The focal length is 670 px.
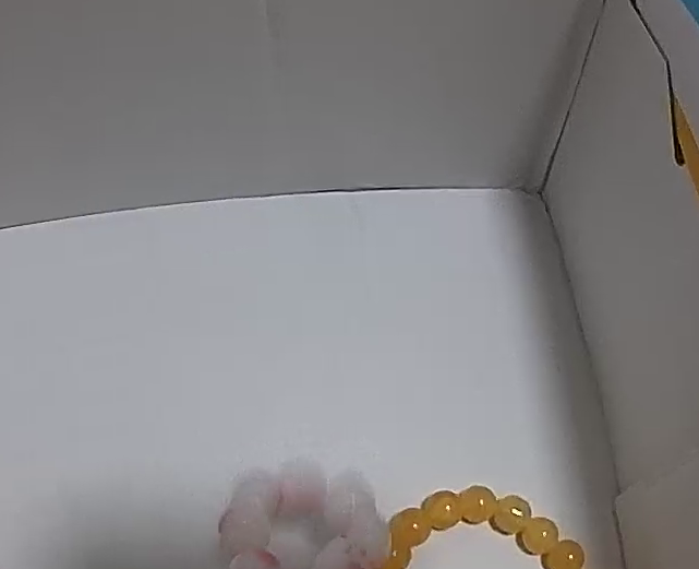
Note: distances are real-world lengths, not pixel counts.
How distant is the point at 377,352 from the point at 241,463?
0.173 feet

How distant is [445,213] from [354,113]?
4.9 centimetres

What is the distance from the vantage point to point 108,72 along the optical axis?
18.2 centimetres

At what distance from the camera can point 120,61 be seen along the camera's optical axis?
180 millimetres

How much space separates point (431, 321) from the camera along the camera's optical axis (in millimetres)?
208

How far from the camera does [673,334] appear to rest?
0.493 ft

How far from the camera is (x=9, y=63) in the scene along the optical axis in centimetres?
17.1

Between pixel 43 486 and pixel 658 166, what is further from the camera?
pixel 43 486

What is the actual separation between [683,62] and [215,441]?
15.8cm

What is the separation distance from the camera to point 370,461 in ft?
0.598

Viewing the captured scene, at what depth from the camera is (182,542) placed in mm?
168

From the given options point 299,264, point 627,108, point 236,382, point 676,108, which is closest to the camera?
point 676,108

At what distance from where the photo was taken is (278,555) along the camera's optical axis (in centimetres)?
11.6

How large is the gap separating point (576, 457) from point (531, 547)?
0.032 m

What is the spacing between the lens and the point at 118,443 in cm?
18.3

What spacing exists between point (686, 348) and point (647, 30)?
78 mm

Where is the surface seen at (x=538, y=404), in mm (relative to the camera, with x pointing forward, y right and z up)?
(194, 57, -34)

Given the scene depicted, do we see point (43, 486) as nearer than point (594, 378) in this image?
Yes

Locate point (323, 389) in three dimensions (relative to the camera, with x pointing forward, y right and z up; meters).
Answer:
(0.195, -0.008, -0.030)

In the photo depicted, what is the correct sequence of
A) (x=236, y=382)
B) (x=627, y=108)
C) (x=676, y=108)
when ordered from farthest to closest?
(x=236, y=382), (x=627, y=108), (x=676, y=108)

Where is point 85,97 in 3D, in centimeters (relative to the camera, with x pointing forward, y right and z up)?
(18.7, -7.7, 6.0)

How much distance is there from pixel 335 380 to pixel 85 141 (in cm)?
11.0
